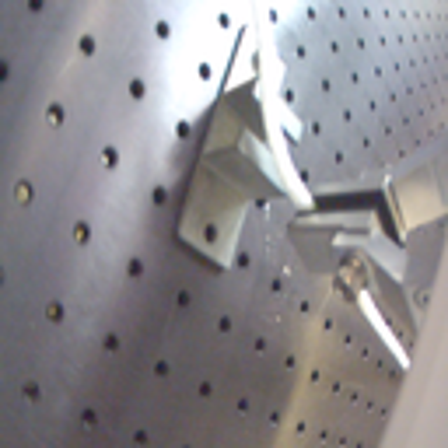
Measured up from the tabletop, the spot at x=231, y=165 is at 16 mm.
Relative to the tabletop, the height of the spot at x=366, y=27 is 0 mm.
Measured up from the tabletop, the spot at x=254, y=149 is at 28 mm.
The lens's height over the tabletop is 138 mm.
